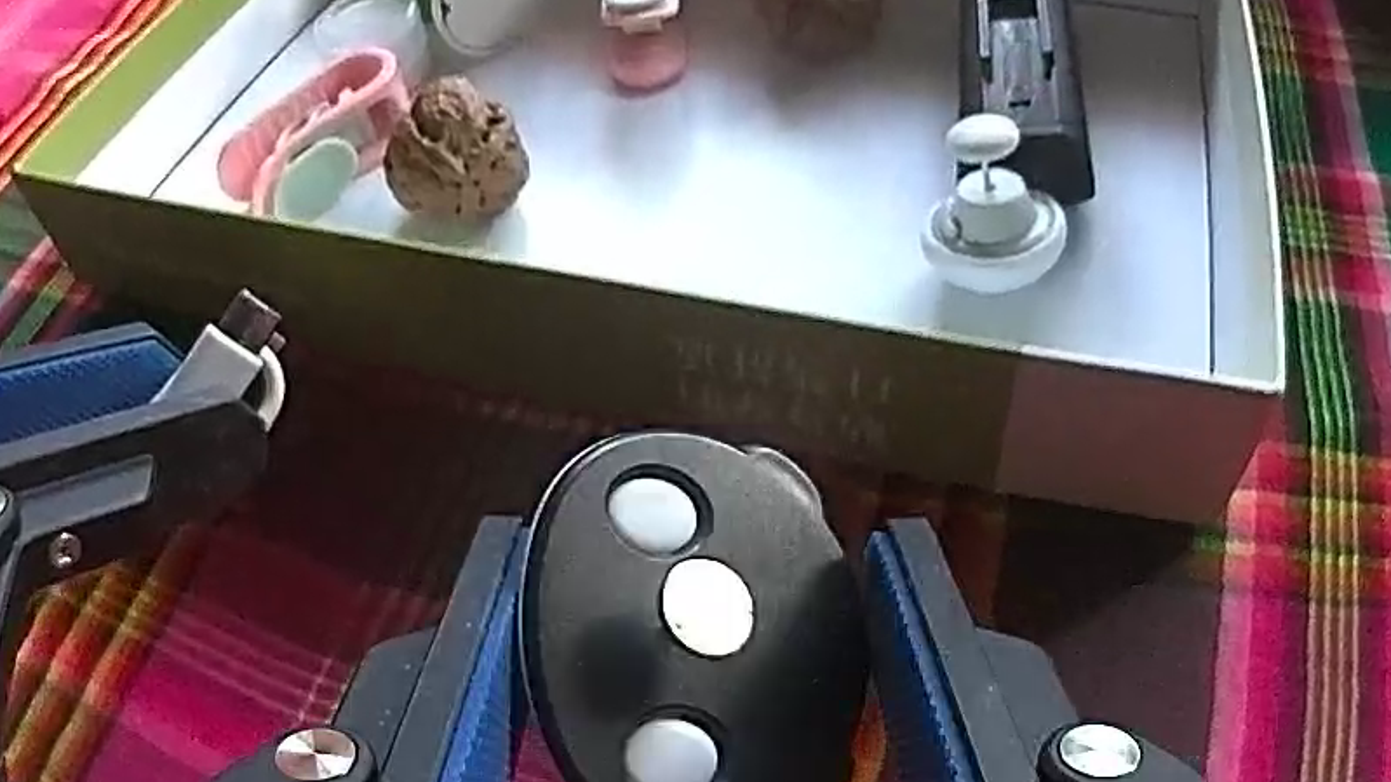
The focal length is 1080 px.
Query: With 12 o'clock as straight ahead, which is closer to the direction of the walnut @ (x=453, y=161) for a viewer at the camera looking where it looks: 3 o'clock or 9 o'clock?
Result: 9 o'clock.
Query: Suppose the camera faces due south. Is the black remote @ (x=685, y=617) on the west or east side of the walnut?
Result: West.
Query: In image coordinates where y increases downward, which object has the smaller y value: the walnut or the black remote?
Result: The walnut.
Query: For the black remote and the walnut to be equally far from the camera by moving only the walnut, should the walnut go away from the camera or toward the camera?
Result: Toward the camera.
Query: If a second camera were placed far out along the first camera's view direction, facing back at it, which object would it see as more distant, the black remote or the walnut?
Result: The black remote.
